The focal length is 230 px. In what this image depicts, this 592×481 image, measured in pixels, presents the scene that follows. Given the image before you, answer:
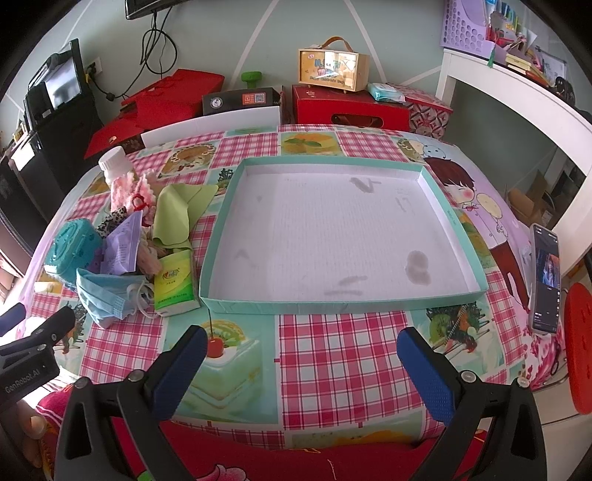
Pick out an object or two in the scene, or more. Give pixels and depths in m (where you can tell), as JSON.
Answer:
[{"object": "empty teal tray", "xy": [440, 196], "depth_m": 0.273}, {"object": "green tissue pack", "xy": [174, 281], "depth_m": 0.202}, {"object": "phone", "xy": [544, 285]}, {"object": "yellow-green cloth", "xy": [178, 211], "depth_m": 0.248}, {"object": "blue face mask", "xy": [104, 296]}]

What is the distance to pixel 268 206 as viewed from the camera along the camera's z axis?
28.8 centimetres

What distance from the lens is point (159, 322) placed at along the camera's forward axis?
0.199 m

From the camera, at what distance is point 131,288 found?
18.7cm

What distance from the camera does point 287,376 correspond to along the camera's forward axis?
6.75 inches

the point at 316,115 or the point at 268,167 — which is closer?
the point at 268,167

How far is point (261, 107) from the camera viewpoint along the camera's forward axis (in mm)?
462

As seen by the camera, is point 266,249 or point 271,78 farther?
point 271,78

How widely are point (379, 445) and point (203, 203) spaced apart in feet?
1.150

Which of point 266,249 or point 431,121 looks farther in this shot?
point 431,121

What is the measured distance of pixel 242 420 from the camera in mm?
147

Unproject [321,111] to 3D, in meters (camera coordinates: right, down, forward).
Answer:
(0.057, -0.396, 0.506)

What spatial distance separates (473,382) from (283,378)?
0.485ft

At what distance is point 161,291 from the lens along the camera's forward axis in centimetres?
19.6

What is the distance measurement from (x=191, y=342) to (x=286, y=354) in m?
0.114

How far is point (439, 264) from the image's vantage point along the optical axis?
23.3 centimetres

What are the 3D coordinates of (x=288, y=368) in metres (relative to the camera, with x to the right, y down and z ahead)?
(-0.010, 0.090, 0.176)

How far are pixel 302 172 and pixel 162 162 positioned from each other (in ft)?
1.020
